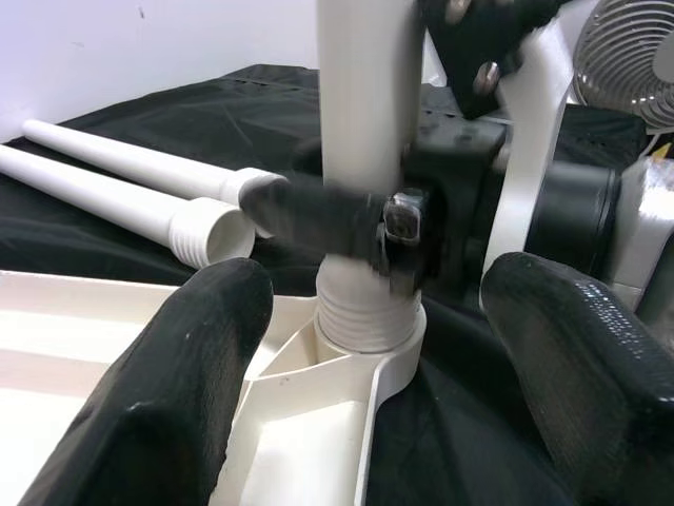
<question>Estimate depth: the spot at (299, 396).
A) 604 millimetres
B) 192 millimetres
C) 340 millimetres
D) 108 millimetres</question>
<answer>B</answer>
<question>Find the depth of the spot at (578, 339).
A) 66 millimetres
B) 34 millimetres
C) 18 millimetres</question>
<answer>A</answer>
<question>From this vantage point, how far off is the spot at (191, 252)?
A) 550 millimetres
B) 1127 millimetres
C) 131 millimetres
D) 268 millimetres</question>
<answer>D</answer>
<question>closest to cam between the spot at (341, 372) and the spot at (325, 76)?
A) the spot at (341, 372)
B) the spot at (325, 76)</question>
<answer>B</answer>
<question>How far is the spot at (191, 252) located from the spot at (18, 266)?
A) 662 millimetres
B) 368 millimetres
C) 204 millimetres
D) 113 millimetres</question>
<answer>D</answer>
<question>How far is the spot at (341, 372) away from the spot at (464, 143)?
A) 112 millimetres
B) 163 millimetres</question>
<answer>A</answer>
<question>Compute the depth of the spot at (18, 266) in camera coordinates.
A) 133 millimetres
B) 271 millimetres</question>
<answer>B</answer>
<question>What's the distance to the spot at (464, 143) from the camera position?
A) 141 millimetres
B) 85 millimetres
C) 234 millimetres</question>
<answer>A</answer>
